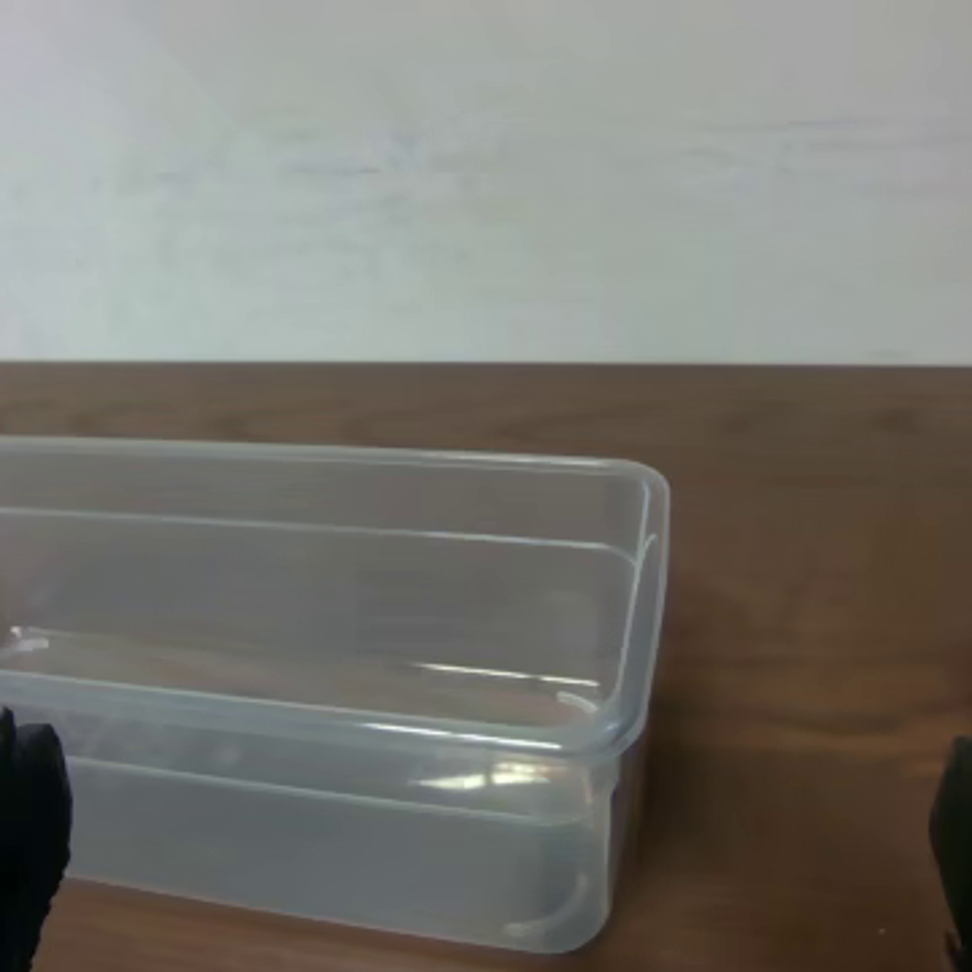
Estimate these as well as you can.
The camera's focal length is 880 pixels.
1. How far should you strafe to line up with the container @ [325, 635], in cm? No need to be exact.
left by 7cm
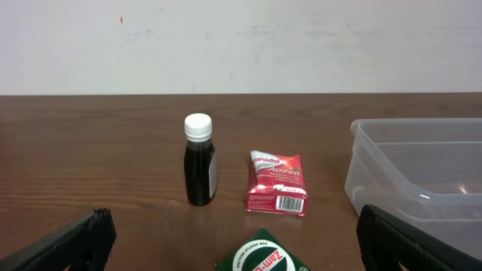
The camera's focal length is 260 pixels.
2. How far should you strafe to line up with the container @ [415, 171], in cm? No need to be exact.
right by 24cm
